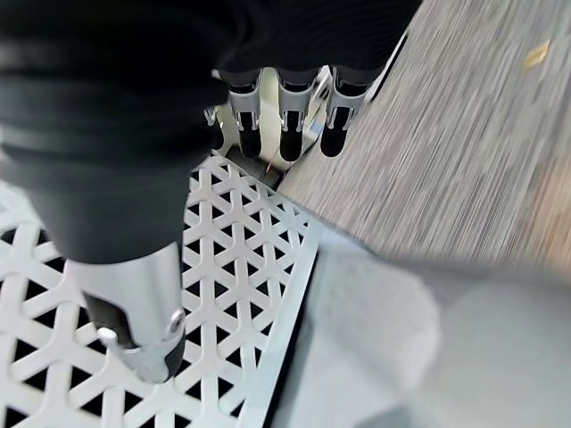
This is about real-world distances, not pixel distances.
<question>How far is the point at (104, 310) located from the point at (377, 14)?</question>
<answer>9.1 centimetres</answer>
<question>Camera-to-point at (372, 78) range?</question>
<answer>9.8 centimetres</answer>
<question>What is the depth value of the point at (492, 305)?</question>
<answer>10.4 centimetres</answer>
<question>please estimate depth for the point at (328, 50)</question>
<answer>6.7 centimetres</answer>
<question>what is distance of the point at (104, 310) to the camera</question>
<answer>6.7 centimetres</answer>
